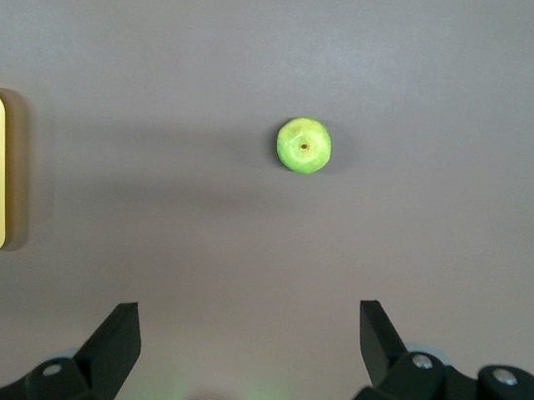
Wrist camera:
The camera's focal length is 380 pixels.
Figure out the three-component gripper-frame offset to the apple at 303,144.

0.054 m to the right / 0.056 m up / 0.356 m forward

